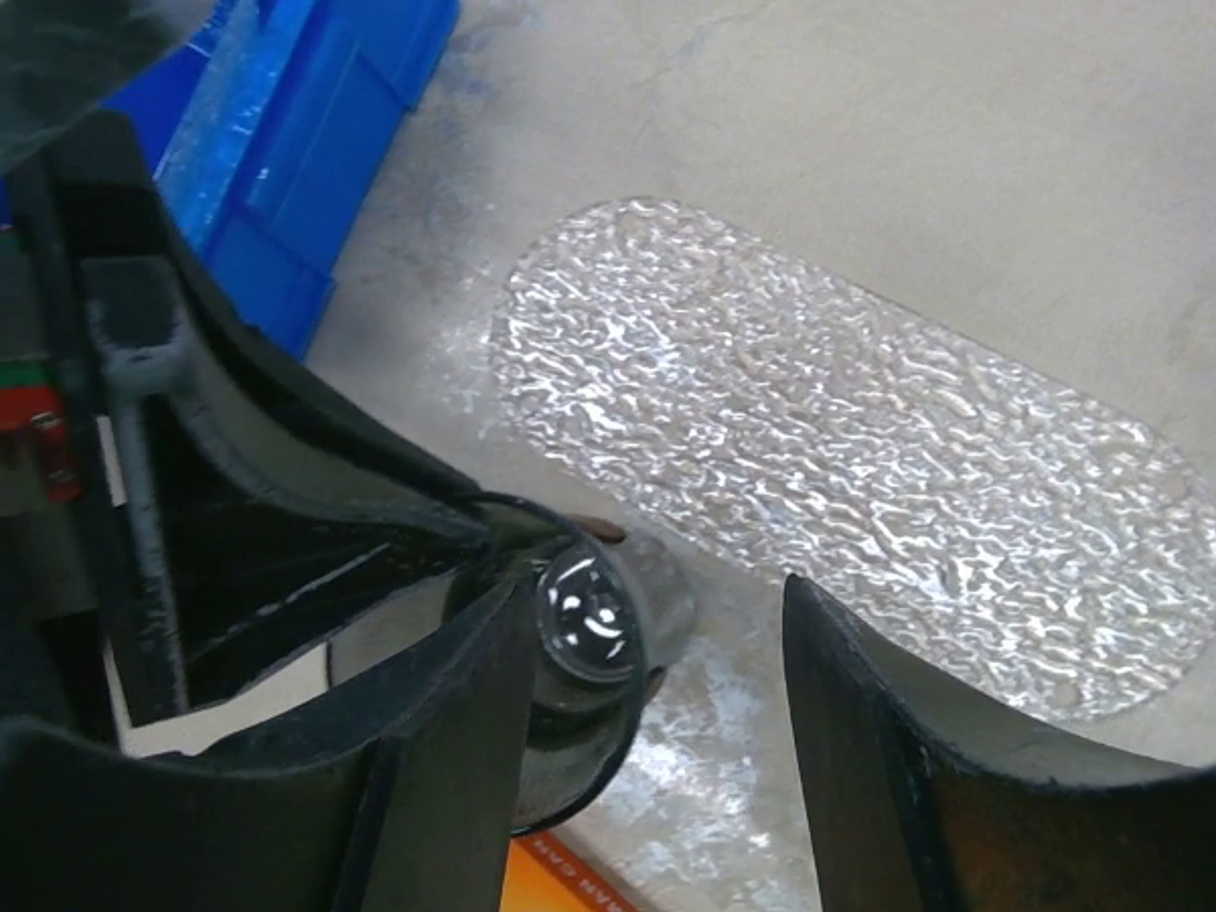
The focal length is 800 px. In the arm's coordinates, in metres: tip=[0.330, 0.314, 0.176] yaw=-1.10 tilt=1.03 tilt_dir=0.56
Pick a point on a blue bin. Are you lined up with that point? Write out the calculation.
Blue bin: at (268, 122)
Going straight down, the gripper lands at: (725, 606)
Offset right in the picture ≈ -0.145 m
Offset up in the picture ≈ 0.160 m
Picture right, in the arm's axes = (cos(yaw), sin(yaw)) = (cos(-1.10), sin(-1.10)) = (0.454, -0.891)
Picture up, in the arm's axes = (-sin(yaw), cos(yaw)) = (0.891, 0.454)
Move = offset right · picture right + offset up · picture up = -0.145 · (0.454, -0.891) + 0.160 · (0.891, 0.454) = (0.077, 0.202) m
Goal = tip + move = (0.330, 0.314) + (0.077, 0.202) = (0.407, 0.516) m
Distance to move = √(0.077² + 0.202²) = 0.216 m
Lined up (within 0.02 m)? 0.216 ≥ 0.02, so no
